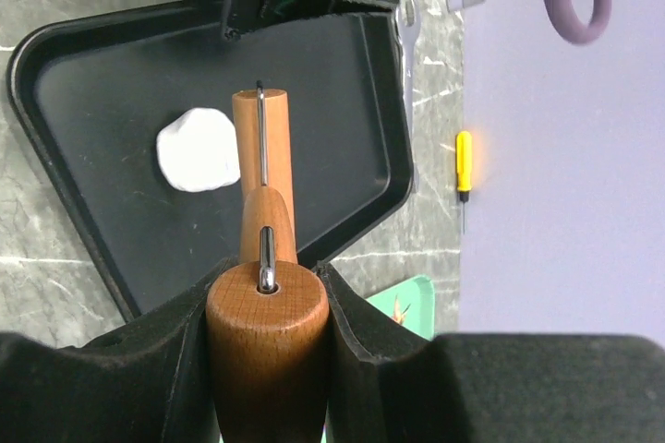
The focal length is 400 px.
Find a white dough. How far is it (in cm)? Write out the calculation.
Position in the image: (195, 142)
Endpoints: (191, 109), (202, 190)
Size in the image = √((202 − 191)² + (190 − 109)²) = 82 px
Actual size ≈ 5.7 cm
Depth = focal length × actual size ÷ size in the image = 400 × 5.7 ÷ 82 = 27.8 cm
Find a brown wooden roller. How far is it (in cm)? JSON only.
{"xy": [268, 339], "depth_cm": 8.9}
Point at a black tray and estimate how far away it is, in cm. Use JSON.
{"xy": [111, 73], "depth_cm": 26.2}
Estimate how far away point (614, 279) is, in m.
0.474
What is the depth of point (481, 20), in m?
0.523
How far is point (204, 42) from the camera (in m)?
0.301
